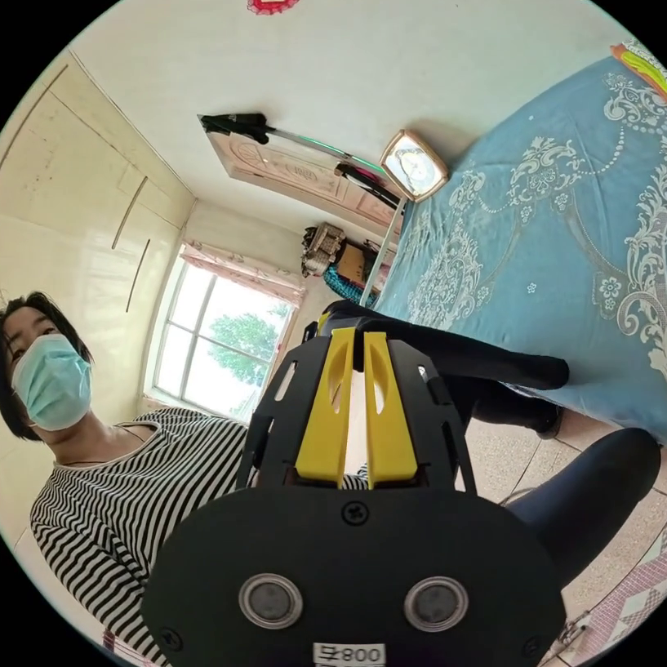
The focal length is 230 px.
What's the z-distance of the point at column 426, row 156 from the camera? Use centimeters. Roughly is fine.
About 91 cm.
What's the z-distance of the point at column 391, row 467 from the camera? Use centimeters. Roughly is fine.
About 6 cm.
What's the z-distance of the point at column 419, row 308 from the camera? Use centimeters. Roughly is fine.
About 85 cm.
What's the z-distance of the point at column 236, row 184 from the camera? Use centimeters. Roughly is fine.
About 238 cm.
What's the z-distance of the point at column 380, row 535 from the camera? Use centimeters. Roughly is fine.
About 4 cm.
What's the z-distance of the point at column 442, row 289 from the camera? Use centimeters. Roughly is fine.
About 73 cm.
